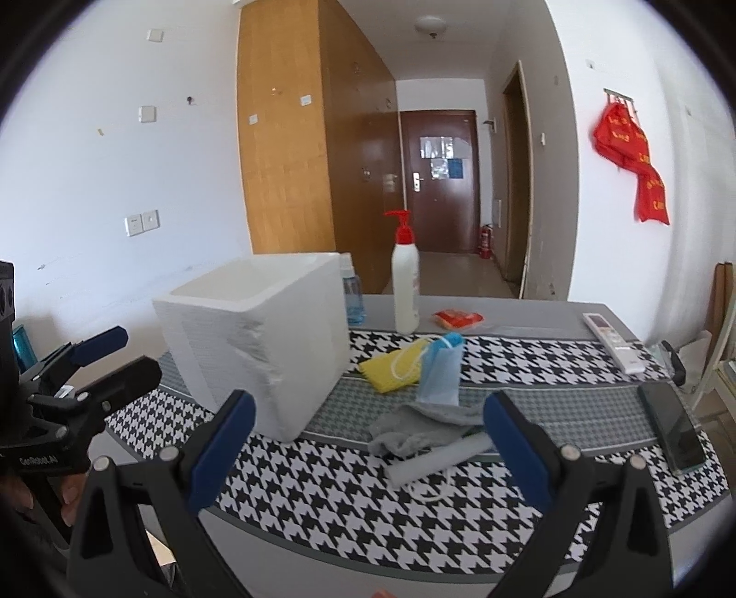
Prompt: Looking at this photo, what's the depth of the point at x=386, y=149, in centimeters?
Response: 255 cm

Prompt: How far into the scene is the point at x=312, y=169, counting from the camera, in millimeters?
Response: 1362 mm

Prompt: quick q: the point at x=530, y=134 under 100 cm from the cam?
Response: No

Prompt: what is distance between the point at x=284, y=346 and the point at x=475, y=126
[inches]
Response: 156 in

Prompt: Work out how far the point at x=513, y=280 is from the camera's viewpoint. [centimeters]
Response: 266 cm

